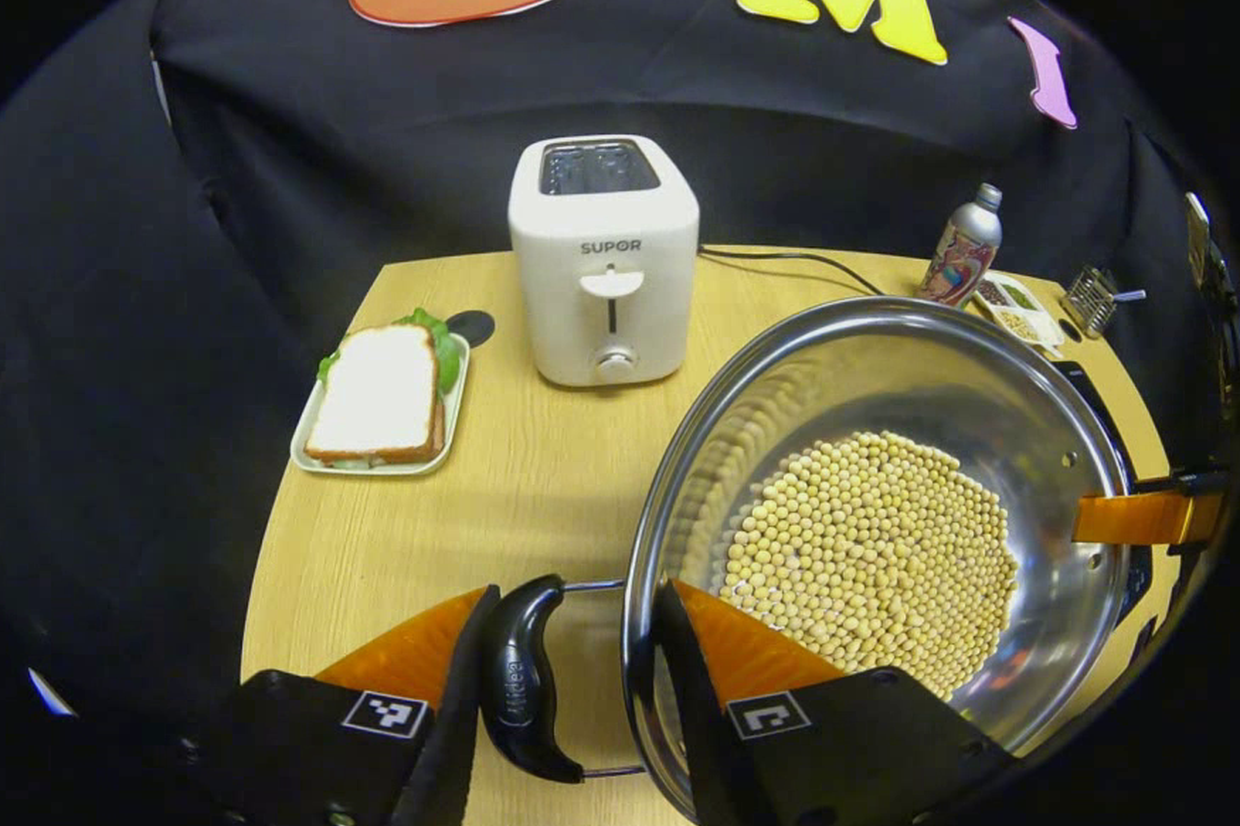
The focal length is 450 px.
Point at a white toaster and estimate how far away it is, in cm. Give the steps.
Pixel: (604, 259)
Edge pixels: (517, 261), (695, 261)
Size in the image = 695 - 517 = 178 px
Actual size ~ 10.5 cm
Depth = focal length * actual size / size in the image = 450 * 10.5 / 178 = 26.5 cm
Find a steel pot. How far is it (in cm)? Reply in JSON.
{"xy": [879, 530], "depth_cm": 15.9}
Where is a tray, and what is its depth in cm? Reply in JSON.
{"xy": [414, 468], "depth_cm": 27.9}
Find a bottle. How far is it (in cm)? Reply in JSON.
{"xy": [961, 247], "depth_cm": 30.6}
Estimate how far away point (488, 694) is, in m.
0.085
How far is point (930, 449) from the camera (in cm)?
17.7
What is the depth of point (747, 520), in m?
0.172
